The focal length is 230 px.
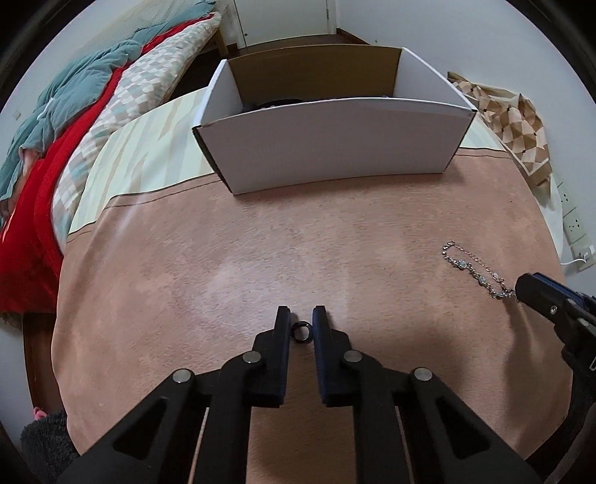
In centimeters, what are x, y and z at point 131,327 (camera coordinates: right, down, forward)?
(-13.3, 5.9, 13.7)

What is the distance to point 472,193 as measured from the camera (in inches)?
6.03

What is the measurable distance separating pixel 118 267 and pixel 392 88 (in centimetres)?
33.1

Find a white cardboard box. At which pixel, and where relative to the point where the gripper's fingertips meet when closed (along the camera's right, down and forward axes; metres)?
(335, 145), offset (0.023, -0.102, 0.002)

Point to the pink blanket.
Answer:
[224,261]

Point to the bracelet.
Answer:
[469,266]

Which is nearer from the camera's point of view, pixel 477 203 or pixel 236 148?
pixel 236 148

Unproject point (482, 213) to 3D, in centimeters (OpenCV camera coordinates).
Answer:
(15.4, -3.3, 14.5)

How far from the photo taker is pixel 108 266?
0.16 meters

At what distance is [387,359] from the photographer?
11.7 centimetres

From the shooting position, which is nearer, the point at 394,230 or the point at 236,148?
the point at 236,148

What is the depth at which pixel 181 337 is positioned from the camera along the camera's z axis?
0.436 ft

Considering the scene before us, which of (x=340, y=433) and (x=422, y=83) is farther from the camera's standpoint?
(x=422, y=83)

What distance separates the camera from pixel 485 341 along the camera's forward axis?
4.34 inches

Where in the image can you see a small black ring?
(302, 331)

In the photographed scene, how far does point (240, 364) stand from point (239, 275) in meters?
0.08

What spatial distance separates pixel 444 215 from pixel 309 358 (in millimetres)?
140

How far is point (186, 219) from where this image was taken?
0.17 m

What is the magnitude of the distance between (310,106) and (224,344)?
5.80 inches

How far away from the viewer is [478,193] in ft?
0.50

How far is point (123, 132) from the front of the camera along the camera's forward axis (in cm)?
25.4
